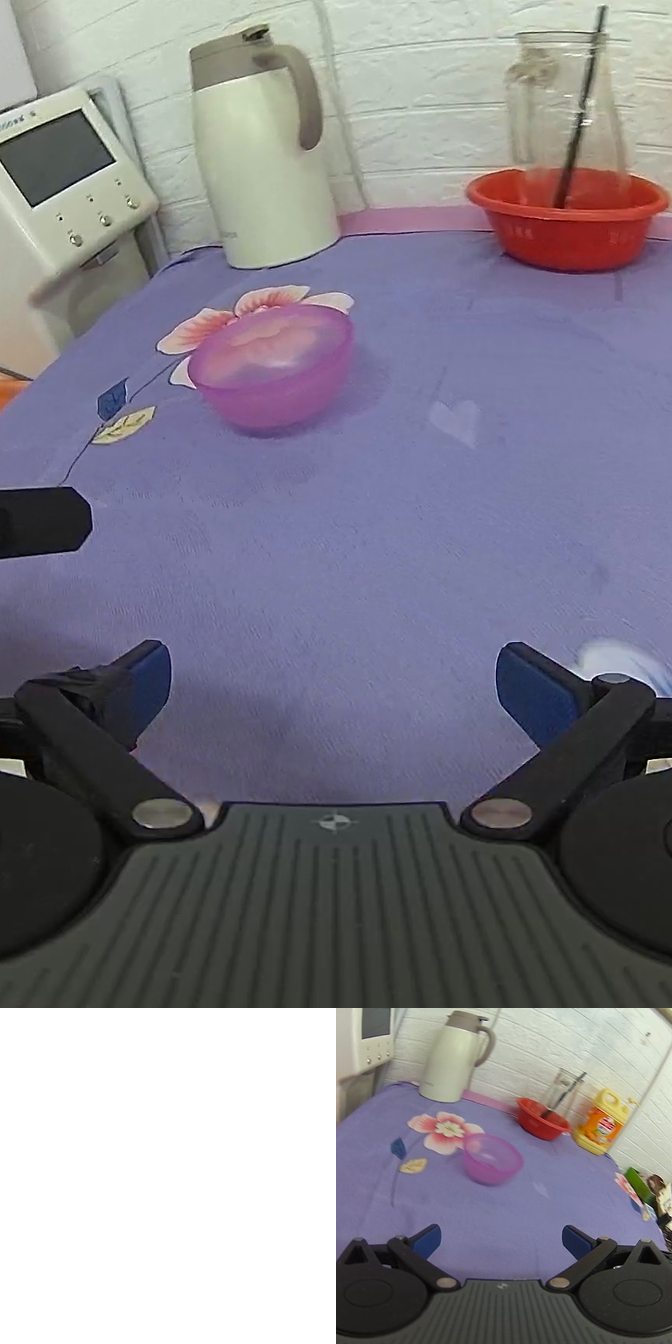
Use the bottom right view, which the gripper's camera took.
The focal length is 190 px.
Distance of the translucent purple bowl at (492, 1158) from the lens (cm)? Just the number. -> 35.5
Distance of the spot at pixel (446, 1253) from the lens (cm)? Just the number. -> 19.0
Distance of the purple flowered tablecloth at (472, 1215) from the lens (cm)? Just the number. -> 24.5
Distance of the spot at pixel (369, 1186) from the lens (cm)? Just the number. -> 20.2
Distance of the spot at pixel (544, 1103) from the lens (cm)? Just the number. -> 49.7
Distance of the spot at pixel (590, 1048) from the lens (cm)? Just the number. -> 50.3
